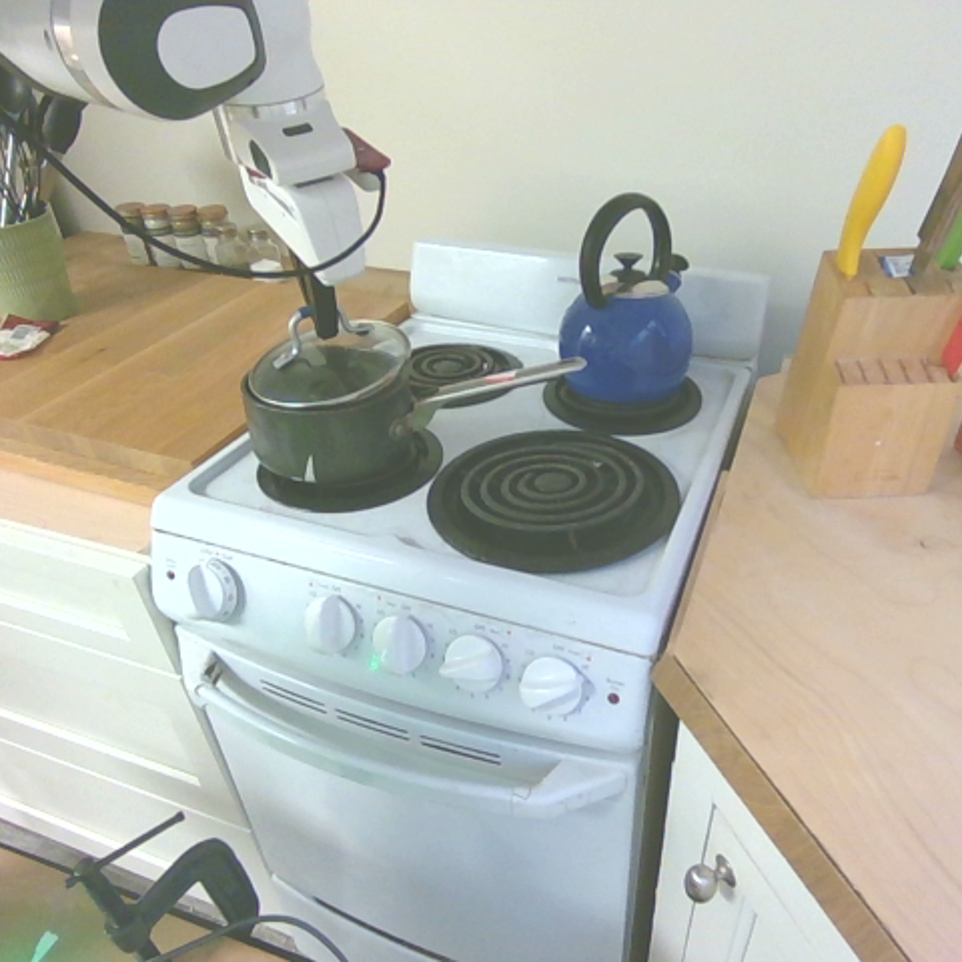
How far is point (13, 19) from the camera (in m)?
0.493
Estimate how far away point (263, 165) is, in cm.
56.5
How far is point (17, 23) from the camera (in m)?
0.492
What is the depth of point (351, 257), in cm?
60.2
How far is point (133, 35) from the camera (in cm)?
45.8
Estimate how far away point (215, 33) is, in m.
0.489
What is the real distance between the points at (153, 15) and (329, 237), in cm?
17.0
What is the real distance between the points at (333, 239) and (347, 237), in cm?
1.1
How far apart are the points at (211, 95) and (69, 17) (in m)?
0.083
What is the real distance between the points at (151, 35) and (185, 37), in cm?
2.1
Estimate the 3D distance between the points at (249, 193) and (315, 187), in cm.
17.4
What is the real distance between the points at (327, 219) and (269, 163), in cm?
5.3
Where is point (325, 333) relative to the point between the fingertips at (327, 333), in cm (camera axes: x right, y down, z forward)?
0.1, 0.2, -1.1
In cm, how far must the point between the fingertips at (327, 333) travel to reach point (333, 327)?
1.4
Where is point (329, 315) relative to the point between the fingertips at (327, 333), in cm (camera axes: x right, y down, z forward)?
0.8, -1.2, -2.3
